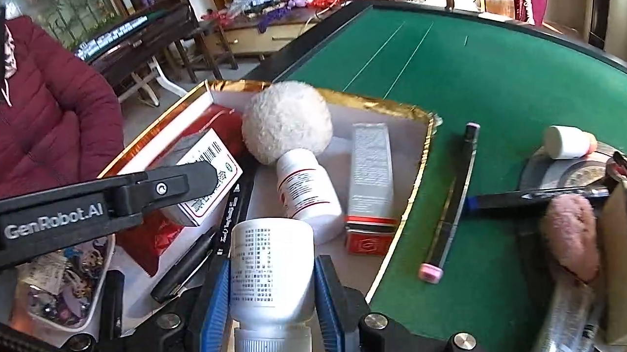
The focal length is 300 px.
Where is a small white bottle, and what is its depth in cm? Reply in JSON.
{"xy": [307, 190], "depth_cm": 17.4}
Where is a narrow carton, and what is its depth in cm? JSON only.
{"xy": [371, 180], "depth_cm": 17.4}
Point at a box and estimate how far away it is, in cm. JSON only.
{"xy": [223, 168], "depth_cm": 16.9}
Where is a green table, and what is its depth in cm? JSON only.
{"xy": [506, 87], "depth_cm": 24.1}
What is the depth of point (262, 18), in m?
1.94
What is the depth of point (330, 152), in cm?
22.5
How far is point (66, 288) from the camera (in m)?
0.17
